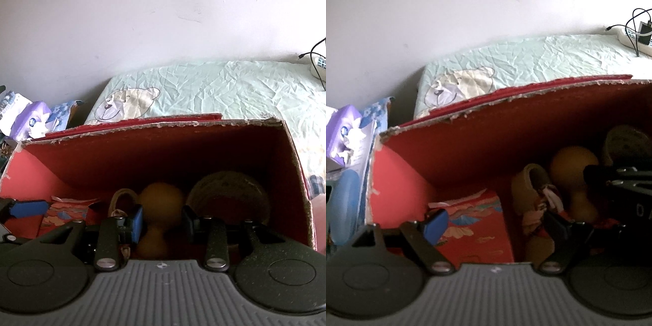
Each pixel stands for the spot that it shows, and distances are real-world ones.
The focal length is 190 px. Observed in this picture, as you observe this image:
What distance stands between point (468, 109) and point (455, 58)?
34.1 cm

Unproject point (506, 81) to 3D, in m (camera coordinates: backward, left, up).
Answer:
(-0.330, -0.032, 0.153)

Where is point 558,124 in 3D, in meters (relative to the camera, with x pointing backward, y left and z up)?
(-0.165, -0.065, 0.036)

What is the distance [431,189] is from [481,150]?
0.083m

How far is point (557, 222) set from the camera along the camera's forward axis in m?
0.107

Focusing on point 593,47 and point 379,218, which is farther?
point 593,47

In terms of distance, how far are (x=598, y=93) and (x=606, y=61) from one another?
307 mm

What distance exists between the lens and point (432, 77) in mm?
370

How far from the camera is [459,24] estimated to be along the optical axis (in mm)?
338

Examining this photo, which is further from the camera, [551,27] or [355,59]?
[551,27]

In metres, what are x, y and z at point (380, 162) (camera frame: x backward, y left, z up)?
(-0.126, 0.083, 0.001)

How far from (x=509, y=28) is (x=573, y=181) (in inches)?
15.62

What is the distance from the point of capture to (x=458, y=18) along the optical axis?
1.066ft

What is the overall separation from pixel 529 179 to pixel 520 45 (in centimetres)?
35.5

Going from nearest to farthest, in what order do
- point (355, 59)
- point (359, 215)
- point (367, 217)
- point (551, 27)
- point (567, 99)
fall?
point (367, 217), point (567, 99), point (359, 215), point (355, 59), point (551, 27)

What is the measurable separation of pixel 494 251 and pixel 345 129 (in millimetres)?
372

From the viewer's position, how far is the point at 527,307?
4.1 cm

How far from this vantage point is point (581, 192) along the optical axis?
187 mm

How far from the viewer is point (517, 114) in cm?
14.3

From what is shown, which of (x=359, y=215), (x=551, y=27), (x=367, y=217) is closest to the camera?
(x=367, y=217)

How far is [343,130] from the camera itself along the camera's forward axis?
299 millimetres

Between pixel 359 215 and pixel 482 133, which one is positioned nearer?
pixel 482 133

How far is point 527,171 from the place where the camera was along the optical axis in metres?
0.200
